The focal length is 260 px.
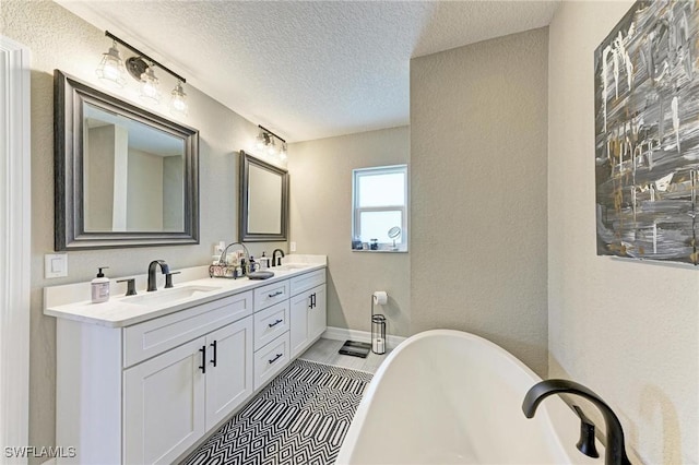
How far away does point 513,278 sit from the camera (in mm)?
1570

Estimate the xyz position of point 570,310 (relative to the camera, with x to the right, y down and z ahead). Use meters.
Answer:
(1.02, 0.36, 1.21)

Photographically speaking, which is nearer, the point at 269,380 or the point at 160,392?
the point at 160,392

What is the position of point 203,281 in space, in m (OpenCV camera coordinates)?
(-1.12, 0.37, 2.01)

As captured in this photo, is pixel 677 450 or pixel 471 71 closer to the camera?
pixel 677 450

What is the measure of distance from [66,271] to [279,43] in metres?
1.72

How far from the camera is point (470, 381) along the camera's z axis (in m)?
1.44

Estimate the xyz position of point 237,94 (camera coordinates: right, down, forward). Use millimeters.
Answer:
(-935, -1154, 2191)

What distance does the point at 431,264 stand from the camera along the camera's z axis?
1.75 metres

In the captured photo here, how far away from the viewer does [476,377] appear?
1429mm

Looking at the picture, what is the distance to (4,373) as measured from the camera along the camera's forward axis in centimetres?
114

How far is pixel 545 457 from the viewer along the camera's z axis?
0.99 m

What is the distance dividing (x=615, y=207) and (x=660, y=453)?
68 cm

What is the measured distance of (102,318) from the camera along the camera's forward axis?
1.13 m

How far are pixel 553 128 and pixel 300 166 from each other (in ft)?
8.23

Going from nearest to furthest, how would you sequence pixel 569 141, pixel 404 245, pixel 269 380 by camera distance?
pixel 569 141 → pixel 269 380 → pixel 404 245

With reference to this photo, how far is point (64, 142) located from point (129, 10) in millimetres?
768

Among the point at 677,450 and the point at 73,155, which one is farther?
the point at 73,155

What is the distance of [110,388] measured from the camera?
1125 millimetres

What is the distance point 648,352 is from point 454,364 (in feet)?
3.01

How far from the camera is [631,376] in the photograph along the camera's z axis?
79cm

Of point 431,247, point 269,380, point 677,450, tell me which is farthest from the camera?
point 269,380

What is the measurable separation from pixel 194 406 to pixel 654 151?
215cm
